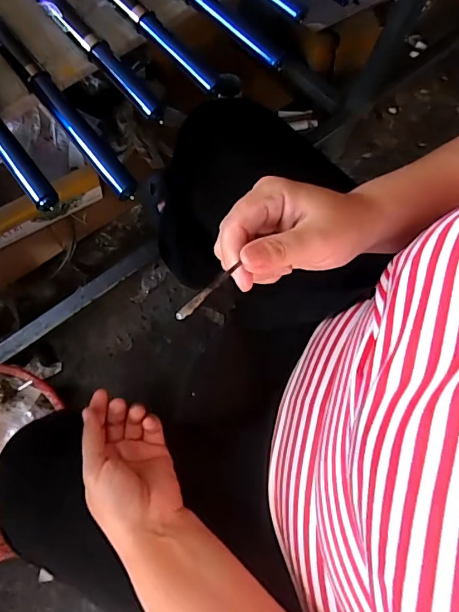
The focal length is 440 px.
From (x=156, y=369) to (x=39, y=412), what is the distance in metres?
0.325

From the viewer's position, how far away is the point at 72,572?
17.94 inches

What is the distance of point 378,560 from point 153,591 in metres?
0.187

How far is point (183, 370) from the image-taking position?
108.8 centimetres

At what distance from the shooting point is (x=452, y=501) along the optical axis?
0.721 feet

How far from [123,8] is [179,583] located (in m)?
0.421

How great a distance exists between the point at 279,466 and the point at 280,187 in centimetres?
24.7

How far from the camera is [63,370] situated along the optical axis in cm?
102.8

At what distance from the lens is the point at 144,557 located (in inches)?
13.79

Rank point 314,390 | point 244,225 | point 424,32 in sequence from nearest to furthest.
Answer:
point 244,225, point 314,390, point 424,32

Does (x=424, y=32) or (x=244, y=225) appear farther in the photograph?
(x=424, y=32)

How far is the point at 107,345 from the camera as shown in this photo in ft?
3.499

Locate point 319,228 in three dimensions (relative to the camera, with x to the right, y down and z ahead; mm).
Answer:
(49, -51, 271)

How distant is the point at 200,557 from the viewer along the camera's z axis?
36.1 centimetres

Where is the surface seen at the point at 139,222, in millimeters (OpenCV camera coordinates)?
(-236, -223, 1077)

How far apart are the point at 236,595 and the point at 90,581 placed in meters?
0.180

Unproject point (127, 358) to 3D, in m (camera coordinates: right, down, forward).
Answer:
(-0.253, 0.107, 1.068)

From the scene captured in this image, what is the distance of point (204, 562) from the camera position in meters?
0.360

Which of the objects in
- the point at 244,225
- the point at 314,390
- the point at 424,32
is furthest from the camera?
the point at 424,32

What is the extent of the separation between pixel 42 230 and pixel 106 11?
27.37 inches

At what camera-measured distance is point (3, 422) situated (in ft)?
2.582

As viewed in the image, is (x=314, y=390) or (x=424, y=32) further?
(x=424, y=32)
